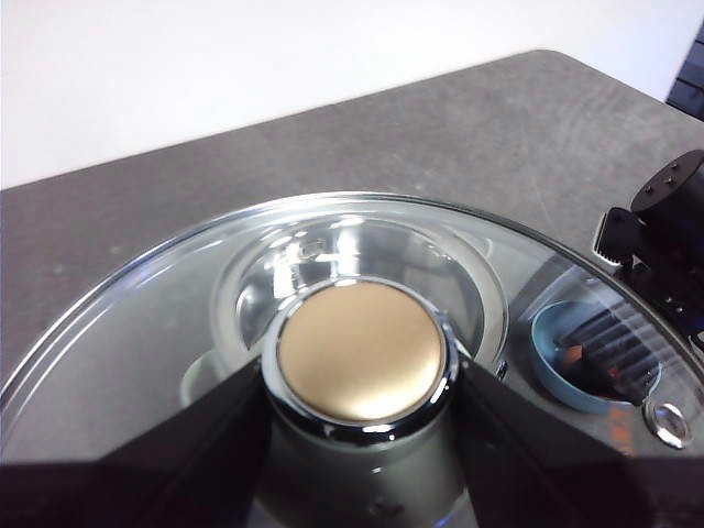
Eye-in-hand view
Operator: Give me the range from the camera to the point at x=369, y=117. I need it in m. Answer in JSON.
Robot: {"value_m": 0.868}
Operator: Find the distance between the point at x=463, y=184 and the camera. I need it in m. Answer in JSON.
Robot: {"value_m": 0.735}
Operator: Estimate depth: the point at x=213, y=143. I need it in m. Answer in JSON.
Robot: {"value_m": 0.806}
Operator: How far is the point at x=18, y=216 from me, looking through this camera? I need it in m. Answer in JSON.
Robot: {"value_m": 0.674}
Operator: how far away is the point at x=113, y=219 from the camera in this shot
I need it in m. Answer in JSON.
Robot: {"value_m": 0.673}
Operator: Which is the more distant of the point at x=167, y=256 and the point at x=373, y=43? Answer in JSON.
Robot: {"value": "point at x=373, y=43"}
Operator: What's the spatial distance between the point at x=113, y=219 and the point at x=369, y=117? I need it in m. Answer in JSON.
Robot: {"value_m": 0.443}
